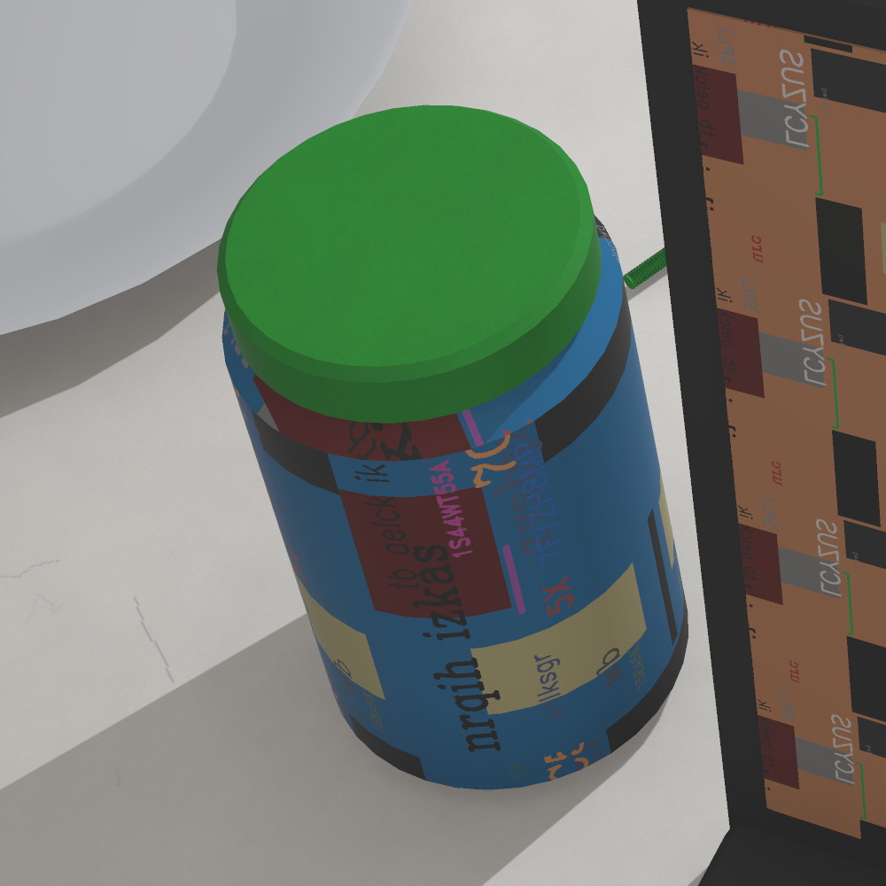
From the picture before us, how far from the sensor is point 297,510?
657mm

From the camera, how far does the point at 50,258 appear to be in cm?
82.2

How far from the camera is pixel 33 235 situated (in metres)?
0.84

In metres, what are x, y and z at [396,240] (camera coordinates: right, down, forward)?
(-0.008, -0.037, 0.636)

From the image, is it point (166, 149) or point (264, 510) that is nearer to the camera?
point (264, 510)

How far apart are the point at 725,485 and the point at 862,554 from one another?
0.03 metres

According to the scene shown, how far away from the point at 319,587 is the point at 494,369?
0.253 feet

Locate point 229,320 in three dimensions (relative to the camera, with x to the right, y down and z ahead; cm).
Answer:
(-3.9, -2.3, 64.2)

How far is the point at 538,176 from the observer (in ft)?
2.10

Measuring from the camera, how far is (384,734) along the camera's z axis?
70.3 centimetres

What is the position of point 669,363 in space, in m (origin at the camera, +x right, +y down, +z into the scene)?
(0.051, -0.018, 0.779)

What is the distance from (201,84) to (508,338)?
0.865 ft

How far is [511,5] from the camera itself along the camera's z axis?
0.87 m

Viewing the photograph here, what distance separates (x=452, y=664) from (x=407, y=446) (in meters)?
0.06

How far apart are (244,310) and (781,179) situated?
120 mm

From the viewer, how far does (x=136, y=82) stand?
86.6 centimetres

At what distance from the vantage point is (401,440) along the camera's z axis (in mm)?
627

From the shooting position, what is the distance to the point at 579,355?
0.63 meters

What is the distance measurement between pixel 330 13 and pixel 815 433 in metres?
0.30

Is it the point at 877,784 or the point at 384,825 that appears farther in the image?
the point at 384,825

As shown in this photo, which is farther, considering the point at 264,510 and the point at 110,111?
the point at 110,111

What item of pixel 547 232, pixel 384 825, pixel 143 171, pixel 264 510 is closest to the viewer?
pixel 547 232

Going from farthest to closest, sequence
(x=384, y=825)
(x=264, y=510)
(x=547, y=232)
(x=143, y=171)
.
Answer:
(x=143, y=171), (x=264, y=510), (x=384, y=825), (x=547, y=232)
